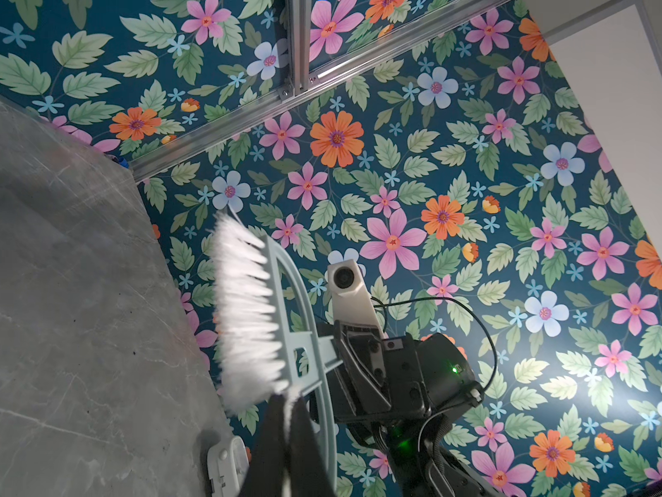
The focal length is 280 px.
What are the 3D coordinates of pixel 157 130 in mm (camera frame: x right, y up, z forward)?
(-340, 215, 497)

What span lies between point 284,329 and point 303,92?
0.596 meters

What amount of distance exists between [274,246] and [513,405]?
0.728 meters

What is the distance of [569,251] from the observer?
66.8 centimetres

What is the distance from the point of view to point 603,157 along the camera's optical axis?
27.02 inches

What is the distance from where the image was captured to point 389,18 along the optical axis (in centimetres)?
56.6

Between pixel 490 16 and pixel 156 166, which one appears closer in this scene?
pixel 156 166

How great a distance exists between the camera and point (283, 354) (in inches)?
3.83

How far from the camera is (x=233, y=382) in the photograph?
86 millimetres

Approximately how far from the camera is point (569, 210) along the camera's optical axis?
673mm

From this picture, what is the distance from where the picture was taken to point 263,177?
603 millimetres

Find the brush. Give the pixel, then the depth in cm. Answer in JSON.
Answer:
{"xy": [247, 318], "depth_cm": 9.4}

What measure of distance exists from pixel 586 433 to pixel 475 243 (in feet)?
1.374

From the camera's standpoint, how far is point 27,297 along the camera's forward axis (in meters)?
0.218

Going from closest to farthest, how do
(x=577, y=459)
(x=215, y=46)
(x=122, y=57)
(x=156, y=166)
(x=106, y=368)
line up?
(x=106, y=368) < (x=122, y=57) < (x=215, y=46) < (x=156, y=166) < (x=577, y=459)

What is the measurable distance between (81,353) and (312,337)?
28.4 cm

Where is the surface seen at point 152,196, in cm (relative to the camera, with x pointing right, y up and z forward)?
(-40.3, 10.9, 57.0)

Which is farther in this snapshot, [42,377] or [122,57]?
[122,57]
